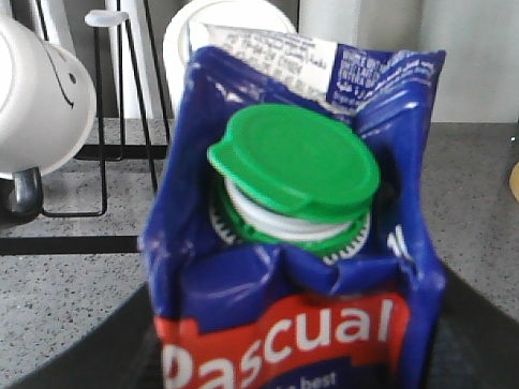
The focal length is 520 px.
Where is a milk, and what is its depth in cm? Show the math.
Position in the image: (292, 257)
Endpoints: (147, 221), (424, 221)
Span in the image = 424 - 147 = 277 px
Real span ≈ 4.3 cm
Distance from the camera = focal length × real span / span in the image = 520 × 4.3 / 277 = 8.1 cm
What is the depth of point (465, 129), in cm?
56.0
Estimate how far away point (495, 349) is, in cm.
7.3
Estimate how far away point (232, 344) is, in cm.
7.7
